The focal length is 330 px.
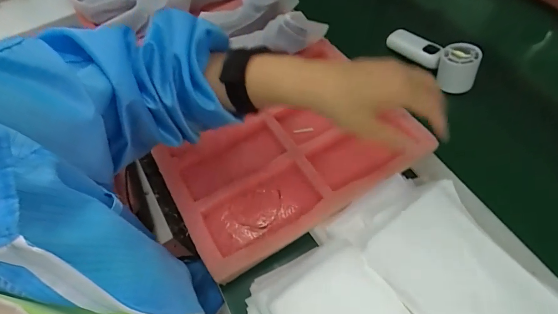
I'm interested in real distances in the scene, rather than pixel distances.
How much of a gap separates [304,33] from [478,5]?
813 mm

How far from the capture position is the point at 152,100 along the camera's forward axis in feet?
1.064

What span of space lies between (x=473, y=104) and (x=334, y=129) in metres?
0.816

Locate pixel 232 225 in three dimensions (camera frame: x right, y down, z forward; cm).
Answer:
(-5.9, 8.7, 42.3)

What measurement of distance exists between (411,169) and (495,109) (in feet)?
2.615

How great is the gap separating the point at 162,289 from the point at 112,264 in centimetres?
5.1

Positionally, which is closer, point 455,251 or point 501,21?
point 455,251

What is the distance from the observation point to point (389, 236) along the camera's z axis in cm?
37.4

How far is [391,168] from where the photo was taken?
435 mm

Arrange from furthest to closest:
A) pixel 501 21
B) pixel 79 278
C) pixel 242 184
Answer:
1. pixel 501 21
2. pixel 242 184
3. pixel 79 278

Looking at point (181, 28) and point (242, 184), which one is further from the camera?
point (242, 184)

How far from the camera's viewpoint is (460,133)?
1.111 metres

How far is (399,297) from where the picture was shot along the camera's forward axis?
33.9 cm

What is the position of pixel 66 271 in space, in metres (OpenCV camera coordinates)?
(-0.118, 0.064, 0.185)

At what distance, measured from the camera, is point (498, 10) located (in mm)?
1018

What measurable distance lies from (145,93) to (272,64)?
12.6 cm

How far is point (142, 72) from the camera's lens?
313mm

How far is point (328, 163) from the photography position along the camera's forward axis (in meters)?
0.440

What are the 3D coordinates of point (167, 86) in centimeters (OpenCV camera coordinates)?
(-10.6, -6.7, 31.5)

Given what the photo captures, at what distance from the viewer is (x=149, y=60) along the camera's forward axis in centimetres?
31.2

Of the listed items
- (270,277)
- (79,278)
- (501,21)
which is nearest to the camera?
(79,278)

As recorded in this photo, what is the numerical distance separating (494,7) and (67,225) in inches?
48.00

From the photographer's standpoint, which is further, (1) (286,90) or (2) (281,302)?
(2) (281,302)
